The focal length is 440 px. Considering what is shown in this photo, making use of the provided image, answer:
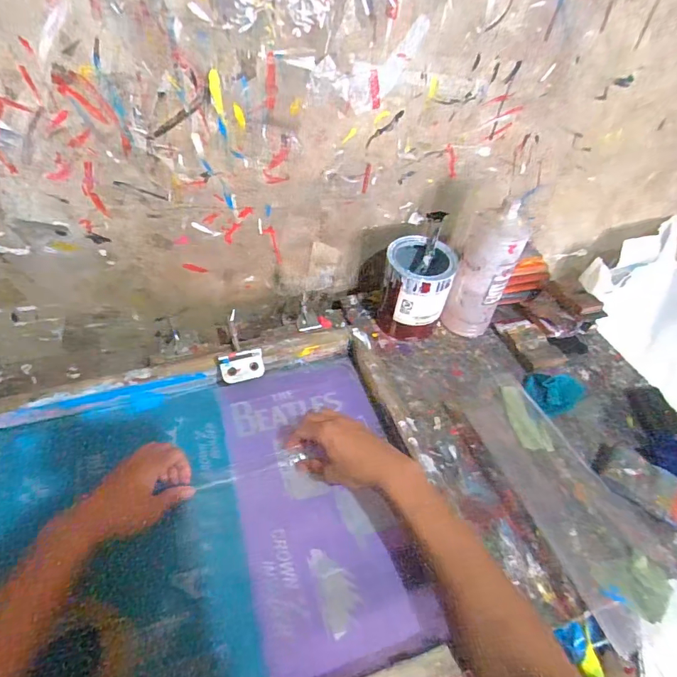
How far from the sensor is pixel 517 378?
2.280 ft

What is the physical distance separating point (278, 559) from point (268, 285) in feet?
1.402

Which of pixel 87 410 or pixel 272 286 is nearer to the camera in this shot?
pixel 87 410

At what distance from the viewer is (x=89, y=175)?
54.3 cm

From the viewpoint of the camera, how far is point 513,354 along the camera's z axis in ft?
2.381

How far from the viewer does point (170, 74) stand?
492 millimetres

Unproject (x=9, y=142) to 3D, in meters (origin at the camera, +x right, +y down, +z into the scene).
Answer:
(-0.363, -0.216, 0.493)

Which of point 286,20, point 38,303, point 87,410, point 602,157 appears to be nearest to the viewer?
point 286,20

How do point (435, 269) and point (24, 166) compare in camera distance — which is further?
point (435, 269)

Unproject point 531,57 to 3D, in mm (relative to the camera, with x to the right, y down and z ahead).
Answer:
(259, -377, 599)

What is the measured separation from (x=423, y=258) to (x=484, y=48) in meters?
0.288

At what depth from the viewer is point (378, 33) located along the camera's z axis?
52.4 centimetres

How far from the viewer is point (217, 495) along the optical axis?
0.552 metres

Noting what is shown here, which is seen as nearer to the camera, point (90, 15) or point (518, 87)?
point (90, 15)

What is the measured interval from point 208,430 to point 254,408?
2.77 inches

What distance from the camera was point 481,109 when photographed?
2.098 feet

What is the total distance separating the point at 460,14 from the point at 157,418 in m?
0.643

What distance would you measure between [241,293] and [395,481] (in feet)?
1.425

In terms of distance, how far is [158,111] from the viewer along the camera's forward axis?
0.515m

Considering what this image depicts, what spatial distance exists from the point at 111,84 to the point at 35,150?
0.390 ft

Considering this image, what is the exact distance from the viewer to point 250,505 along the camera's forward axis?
1.815 feet

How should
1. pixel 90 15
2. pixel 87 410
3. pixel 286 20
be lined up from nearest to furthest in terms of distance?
pixel 90 15
pixel 286 20
pixel 87 410

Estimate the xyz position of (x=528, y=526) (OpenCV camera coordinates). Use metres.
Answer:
(0.233, 0.231, 0.541)
